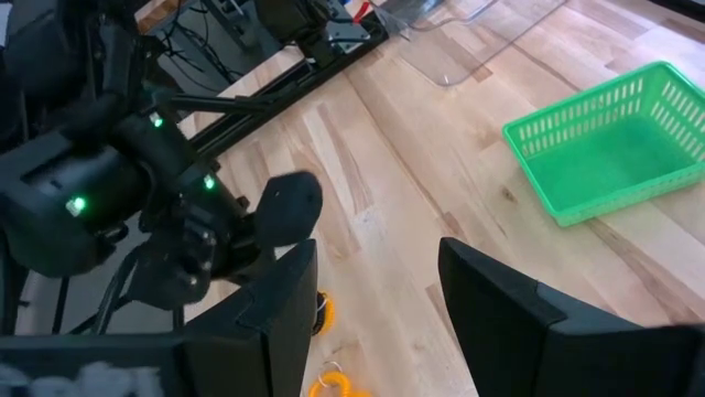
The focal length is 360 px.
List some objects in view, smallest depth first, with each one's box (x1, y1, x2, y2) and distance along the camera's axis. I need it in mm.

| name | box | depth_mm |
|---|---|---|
| green plastic basket | [503, 62, 705, 226] | 356 |
| clear plastic tray | [373, 0, 565, 86] | 547 |

